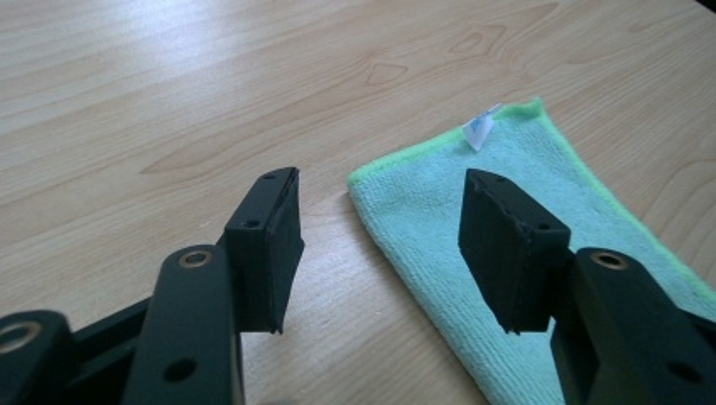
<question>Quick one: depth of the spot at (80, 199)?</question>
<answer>0.149 m, roughly.</answer>
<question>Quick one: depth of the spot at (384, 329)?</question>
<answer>0.145 m, roughly.</answer>
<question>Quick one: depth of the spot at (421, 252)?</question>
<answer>0.153 m, roughly.</answer>
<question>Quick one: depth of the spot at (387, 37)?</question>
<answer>0.235 m, roughly.</answer>
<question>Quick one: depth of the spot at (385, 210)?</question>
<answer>0.162 m, roughly.</answer>
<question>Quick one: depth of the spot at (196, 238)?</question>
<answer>0.150 m, roughly.</answer>
